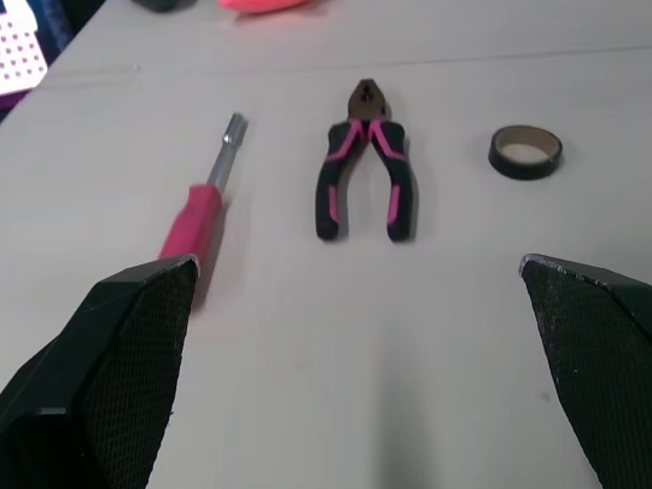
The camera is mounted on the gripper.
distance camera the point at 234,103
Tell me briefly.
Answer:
From the lens, the point at 234,103 is about 363 mm away.
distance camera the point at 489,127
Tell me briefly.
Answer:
From the lens, the point at 489,127 is about 313 mm away.
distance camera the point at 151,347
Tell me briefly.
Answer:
From the lens, the point at 151,347 is about 76 mm away.
